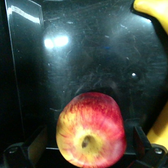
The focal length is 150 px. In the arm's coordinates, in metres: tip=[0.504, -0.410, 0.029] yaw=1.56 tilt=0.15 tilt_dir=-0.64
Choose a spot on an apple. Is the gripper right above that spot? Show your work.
Apple: at (90, 130)
Spot straight below the gripper: (90, 134)
Gap right in the image ~ 0.007 m
Gap up in the image ~ 0.027 m
Image right, in the arm's axes = (cos(yaw), sin(yaw)) = (cos(1.56), sin(1.56)) = (0.011, 1.000)
Image up, in the arm's axes = (-sin(yaw), cos(yaw)) = (-1.000, 0.011)
Move = gap right * image right + gap up * image up = 0.007 * (0.011, 1.000) + 0.027 * (-1.000, 0.011) = (-0.027, 0.007) m
Target = tip + move = (0.504, -0.410) + (-0.027, 0.007) = (0.477, -0.403) m
Distance to move = sqrt((-0.027)**2 + 0.007**2) = 0.028 m
Lined up (within 0.02 m)? 0.028 >= 0.02, so no
